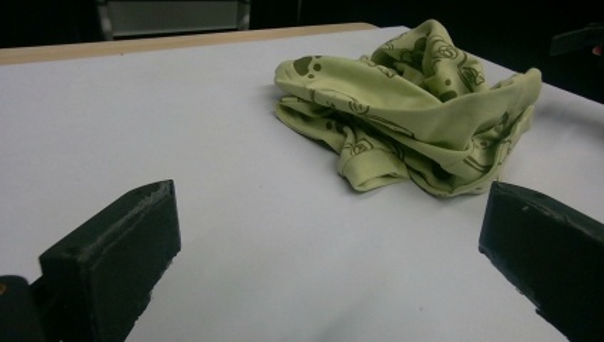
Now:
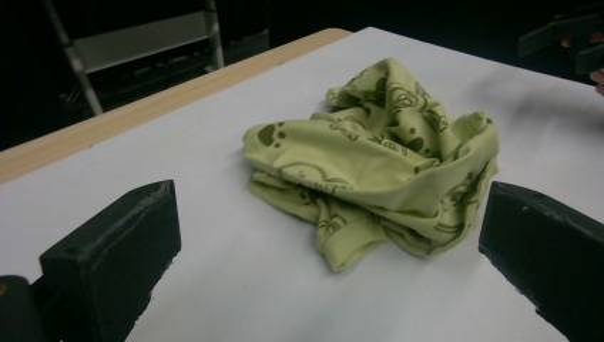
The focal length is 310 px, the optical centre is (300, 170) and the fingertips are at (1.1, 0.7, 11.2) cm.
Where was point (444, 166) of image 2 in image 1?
[485, 92]
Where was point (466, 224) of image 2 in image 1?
[496, 162]
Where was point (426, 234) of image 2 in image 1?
[452, 169]
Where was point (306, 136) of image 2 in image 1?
[342, 70]
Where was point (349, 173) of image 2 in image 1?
[380, 106]
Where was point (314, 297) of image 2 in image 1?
[331, 208]
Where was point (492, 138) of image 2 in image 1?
[535, 81]
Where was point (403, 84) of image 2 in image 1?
[445, 39]
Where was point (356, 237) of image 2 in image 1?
[380, 164]
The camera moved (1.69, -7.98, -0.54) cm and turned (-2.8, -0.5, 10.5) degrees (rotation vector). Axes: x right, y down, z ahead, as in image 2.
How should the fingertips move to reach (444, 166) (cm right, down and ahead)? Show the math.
Same point in image 1: (485, 92)
Lens distortion: small
Corrected for the turn = (485, 92) rotated by (2.8, 0.5, -10.5) degrees = (473, 42)
Parallax in y = 42 - 166 = -124 px
Pixels from centre = 42 - 170 = -128 px
Depth = (focal length · move down - pixels from centre · move ahead) / parallax = (310 · (-7.98) - (-128) · (-0.54)) / (-124) = (-2473.8 - 69.12) / (-124) = -2542.92 / (-124) = 20.5 cm
Right of the camera = (x - centre x) · depth / focal length = (444 - 300) · 20.5 / 310 = 9.5 cm
Down from the camera = (y - centre y) · depth / focal length = (166 - 170) · 20.5 / 310 = -0.3 cm
Offset = (right, down, depth) - fingertips = (9.5, -0.3, 20.5) - (1.1, 0.7, 11.2) = (8.4, -1.0, 9.3) cm
Is that point where the fingertips would close? no
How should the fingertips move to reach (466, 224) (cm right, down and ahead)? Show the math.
Same point in image 1: (496, 162)
Lens distortion: small
Corrected for the turn = (496, 162) rotated by (2.8, 0.5, -10.5) degrees = (495, 111)
Parallax in y = 111 - 224 = -113 px
Pixels from centre = 111 - 170 = -59 px
Depth = (focal length · move down - pixels from centre · move ahead) / parallax = (310 · (-7.98) - (-59) · (-0.54)) / (-113) = (-2473.8 - 31.86) / (-113) = -2505.66 / (-113) = 22.2 cm
Right of the camera ≈ 12.1 cm
Down from the camera ≈ 3.9 cm
Offset = (right, down, depth) - fingertips = (12.1, 3.9, 22.2) - (1.1, 0.7, 11.2) = (11.0, 3.2, 11.0) cm
Is that point where the fingertips would close? no
